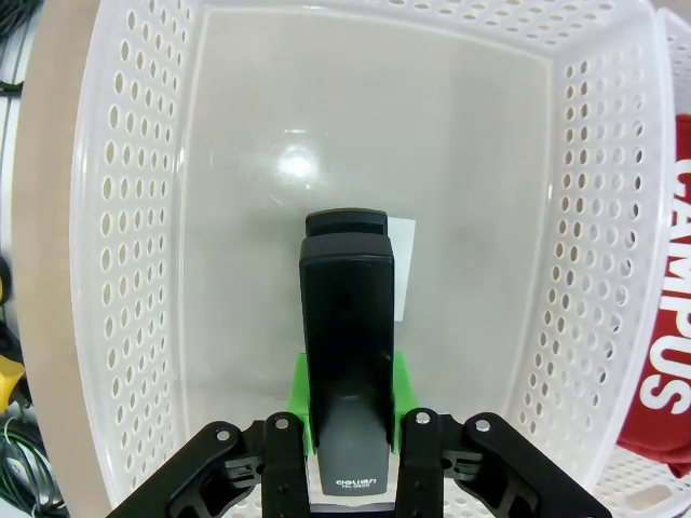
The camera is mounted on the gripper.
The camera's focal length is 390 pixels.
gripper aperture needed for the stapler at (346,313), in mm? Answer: Close to 25 millimeters.
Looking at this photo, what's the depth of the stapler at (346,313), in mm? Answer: The depth is 107 millimeters.
